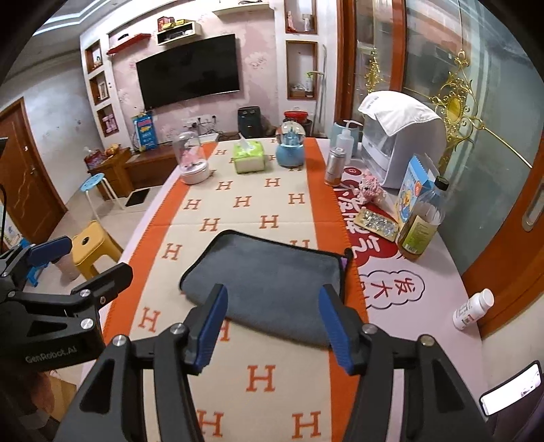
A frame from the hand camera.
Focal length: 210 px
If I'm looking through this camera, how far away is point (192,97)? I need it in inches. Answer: roughly 65.3 inches
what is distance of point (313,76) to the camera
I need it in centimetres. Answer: roughly 152.8 centimetres
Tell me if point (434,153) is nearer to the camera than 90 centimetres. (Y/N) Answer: Y
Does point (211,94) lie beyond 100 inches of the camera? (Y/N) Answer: N
